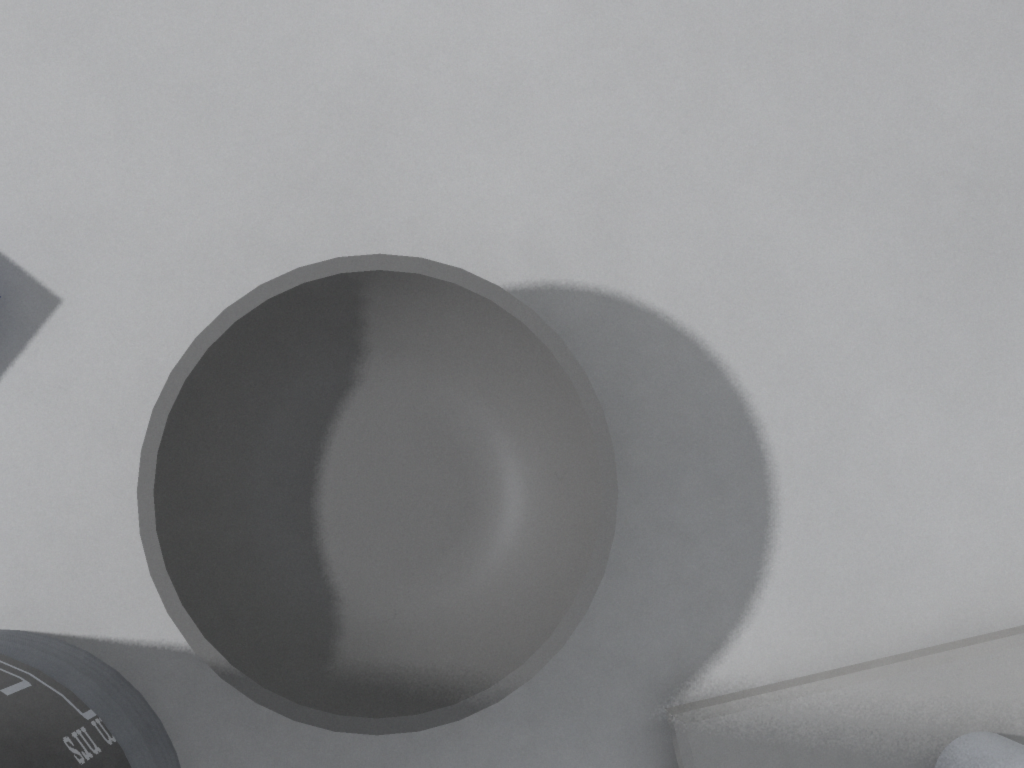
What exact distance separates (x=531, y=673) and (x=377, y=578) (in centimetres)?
4.1

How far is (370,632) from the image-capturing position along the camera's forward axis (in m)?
0.343

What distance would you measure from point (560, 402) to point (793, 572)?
0.199 feet

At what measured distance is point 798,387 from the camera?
35.5 centimetres

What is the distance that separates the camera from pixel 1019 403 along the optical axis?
35.6 centimetres

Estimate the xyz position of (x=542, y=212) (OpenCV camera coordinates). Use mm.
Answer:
(6, -34, 356)

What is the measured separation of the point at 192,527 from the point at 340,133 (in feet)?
0.276

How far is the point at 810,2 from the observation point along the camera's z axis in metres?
0.360

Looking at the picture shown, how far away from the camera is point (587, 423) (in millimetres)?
326

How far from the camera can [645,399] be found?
35.4 cm

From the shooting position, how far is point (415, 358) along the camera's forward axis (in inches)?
13.65

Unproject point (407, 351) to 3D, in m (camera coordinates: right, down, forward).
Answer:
(-0.020, -0.006, 0.346)

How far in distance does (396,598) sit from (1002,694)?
117mm

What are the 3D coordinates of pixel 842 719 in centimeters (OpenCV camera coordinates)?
(6.2, 6.3, 33.6)

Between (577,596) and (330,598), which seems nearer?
(577,596)

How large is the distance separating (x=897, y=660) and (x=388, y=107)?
0.484 ft

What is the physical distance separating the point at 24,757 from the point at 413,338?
0.119m

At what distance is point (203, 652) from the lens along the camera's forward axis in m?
0.320

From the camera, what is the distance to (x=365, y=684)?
33.2 cm

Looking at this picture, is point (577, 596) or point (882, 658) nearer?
point (577, 596)

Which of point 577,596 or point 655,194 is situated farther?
point 655,194
